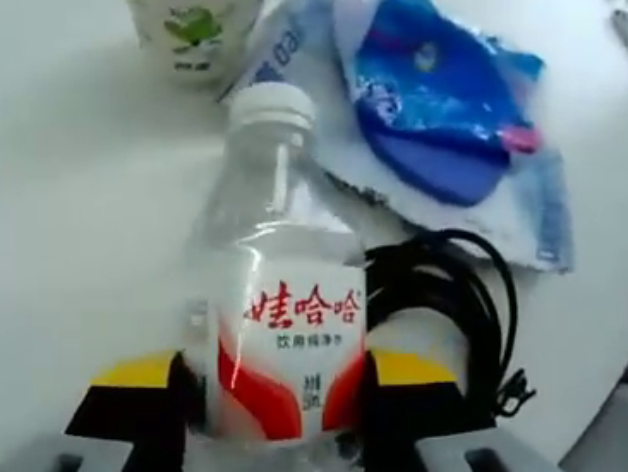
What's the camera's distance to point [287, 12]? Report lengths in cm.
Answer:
Roughly 15.6 cm.
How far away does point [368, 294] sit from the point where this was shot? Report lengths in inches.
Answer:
The depth is 6.0 in.
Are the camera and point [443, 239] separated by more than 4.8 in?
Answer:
Yes
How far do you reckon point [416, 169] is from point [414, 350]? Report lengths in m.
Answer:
Roughly 0.087 m.
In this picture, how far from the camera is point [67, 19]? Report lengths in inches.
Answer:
Roughly 5.6 in.
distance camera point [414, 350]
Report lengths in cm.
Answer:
Maybe 16.3 cm.
